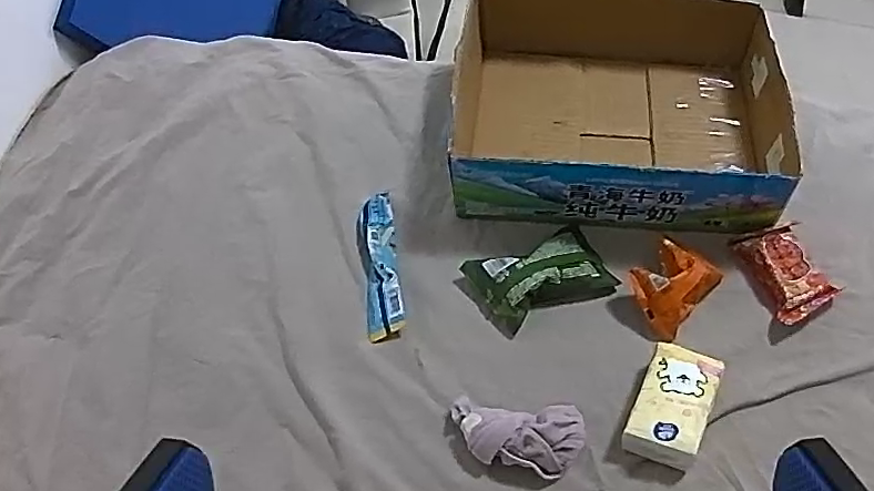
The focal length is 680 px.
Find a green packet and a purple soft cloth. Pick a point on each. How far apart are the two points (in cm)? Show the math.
Green packet: at (563, 267), depth ~ 62.3 cm
Purple soft cloth: at (545, 442), depth ~ 53.2 cm
Gap in the image plane ~ 14.0 cm
Depth gap = 62.3 - 53.2 = 9.1 cm
Distance = sqrt(gap in the image plane**2 + depth gap**2) = sqrt(14.0**2 + 9.1**2) = 16.7 cm
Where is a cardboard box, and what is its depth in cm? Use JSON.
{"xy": [600, 102], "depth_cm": 76.1}
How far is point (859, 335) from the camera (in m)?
0.60
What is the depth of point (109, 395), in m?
0.57
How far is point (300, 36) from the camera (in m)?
1.19
